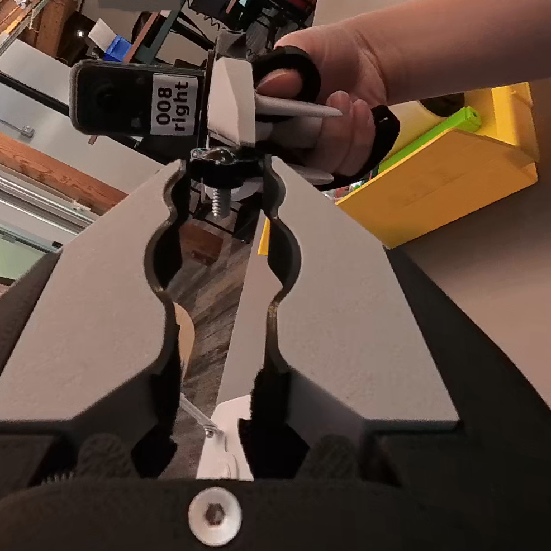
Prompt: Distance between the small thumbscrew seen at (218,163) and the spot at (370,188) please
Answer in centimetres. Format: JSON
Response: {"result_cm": 28.4}

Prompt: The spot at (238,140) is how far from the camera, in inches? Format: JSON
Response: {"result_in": 5.6}

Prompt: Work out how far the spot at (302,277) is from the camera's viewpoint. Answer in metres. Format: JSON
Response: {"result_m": 0.090}

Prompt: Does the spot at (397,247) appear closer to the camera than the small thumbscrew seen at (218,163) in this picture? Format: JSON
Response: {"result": false}

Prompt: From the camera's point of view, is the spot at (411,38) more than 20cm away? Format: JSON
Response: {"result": true}

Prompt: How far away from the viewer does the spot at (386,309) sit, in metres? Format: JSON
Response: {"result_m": 0.085}

